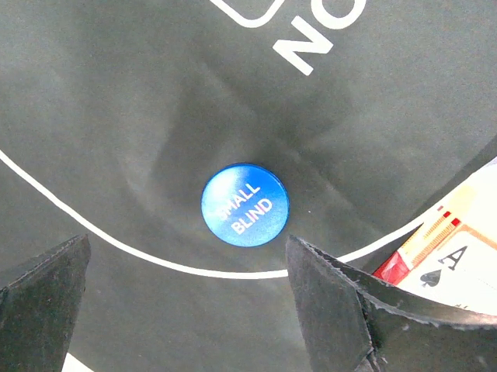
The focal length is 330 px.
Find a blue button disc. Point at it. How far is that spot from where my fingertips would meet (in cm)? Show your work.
Where the fingertips would meet: pixel (187, 243), depth ≈ 14.8 cm
Blue button disc: pixel (245, 203), depth ≈ 18.5 cm
Ahead = object depth − fingertip depth = 18.5 − 14.8 = 3.7 cm
Right of the fingertips ≈ 3.0 cm
Down from the fingertips ≈ -1.6 cm
Total distance = √(ahead² + right² + down²) = √(3.7² + 3.0² + (-1.6)²) = 5.0 cm
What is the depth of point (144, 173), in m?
0.197
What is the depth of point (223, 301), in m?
0.215
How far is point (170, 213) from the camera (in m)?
0.202
